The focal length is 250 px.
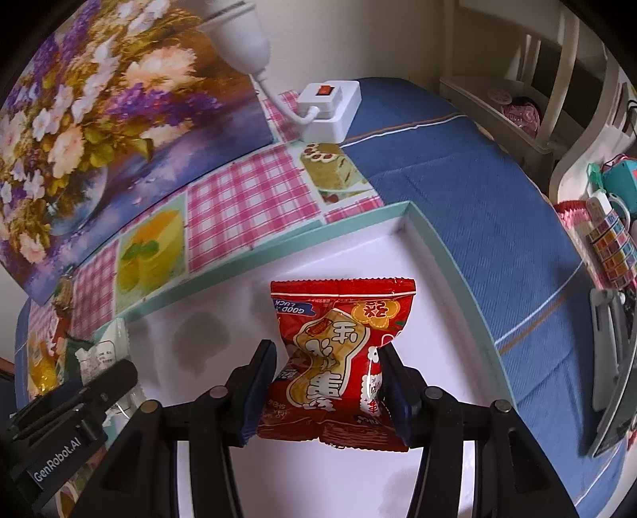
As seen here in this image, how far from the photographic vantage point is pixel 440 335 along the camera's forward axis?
139mm

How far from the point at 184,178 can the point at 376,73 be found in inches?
13.42

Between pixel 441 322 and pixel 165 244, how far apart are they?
25.8cm

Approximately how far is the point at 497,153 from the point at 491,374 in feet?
0.78

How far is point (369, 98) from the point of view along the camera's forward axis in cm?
26.5

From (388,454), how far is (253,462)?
8.7 cm

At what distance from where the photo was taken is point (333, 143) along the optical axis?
22.8 centimetres

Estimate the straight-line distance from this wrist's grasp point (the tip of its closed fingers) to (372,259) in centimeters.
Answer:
7.2

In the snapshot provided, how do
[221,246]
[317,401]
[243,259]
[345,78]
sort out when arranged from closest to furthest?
1. [317,401]
2. [243,259]
3. [221,246]
4. [345,78]

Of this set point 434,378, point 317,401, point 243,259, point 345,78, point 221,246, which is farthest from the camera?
point 345,78

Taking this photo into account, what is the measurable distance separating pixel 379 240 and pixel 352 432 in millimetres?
129

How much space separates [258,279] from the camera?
0.17 m

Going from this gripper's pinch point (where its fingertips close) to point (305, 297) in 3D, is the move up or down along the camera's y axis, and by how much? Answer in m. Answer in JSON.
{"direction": "up", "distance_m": 0.029}

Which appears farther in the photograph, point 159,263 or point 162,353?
point 159,263

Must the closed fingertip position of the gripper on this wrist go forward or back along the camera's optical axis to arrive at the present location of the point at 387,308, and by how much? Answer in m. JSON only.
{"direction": "back", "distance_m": 0.023}

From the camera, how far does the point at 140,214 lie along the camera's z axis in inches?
9.75

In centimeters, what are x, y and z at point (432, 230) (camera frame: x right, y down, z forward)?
(6.7, -3.1, 13.6)

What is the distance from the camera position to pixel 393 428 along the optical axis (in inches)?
3.11

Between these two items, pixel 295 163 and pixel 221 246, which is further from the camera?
pixel 295 163

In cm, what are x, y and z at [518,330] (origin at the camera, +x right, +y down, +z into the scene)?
(13.9, 3.6, 13.0)

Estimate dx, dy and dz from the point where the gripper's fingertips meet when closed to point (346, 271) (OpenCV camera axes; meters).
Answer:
(0.015, -0.042, 0.038)

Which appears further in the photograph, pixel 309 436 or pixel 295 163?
pixel 295 163

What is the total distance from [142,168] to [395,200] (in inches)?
11.02

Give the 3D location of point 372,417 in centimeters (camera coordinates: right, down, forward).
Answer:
(1.9, 5.2, 8.2)

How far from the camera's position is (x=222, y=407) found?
6.9cm

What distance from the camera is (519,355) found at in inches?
4.86

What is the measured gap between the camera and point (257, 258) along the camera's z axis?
15.7 cm
